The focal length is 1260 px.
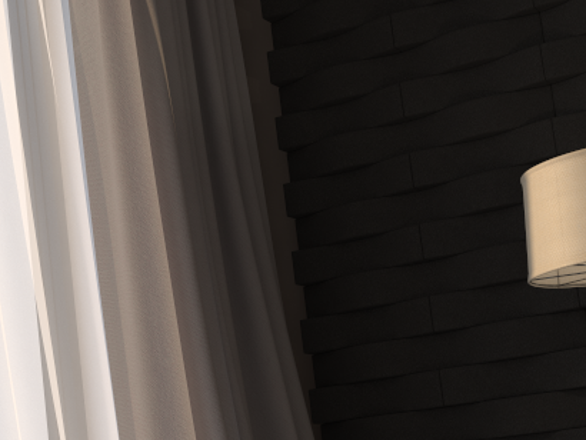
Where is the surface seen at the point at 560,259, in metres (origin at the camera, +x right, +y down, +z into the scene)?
(0.54, 0.08, 2.54)

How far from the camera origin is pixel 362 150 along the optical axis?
354cm

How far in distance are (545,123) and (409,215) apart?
45cm

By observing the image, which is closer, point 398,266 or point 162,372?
point 162,372

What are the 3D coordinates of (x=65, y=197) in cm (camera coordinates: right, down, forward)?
(-48, -5, 267)

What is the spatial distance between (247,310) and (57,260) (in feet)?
2.63

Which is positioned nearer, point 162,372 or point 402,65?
point 162,372

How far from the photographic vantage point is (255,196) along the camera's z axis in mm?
3588

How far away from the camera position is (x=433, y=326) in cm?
337

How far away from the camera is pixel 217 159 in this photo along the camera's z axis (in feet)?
11.2

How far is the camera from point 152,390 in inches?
111

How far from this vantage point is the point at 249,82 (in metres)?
3.85

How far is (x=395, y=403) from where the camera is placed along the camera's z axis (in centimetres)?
343

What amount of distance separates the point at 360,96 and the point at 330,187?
0.27 meters

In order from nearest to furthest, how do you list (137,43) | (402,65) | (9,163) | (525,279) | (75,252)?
(9,163) < (75,252) < (137,43) < (525,279) < (402,65)

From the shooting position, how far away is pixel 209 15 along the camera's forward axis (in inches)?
144

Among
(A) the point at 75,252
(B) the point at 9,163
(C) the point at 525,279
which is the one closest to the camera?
(B) the point at 9,163

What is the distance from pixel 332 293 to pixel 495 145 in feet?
2.01

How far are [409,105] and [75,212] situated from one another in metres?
1.14

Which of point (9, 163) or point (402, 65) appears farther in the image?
point (402, 65)

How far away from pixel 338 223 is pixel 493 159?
1.55ft

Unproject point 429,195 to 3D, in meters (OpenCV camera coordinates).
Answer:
(0.37, -0.07, 3.47)

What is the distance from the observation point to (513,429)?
10.6 feet
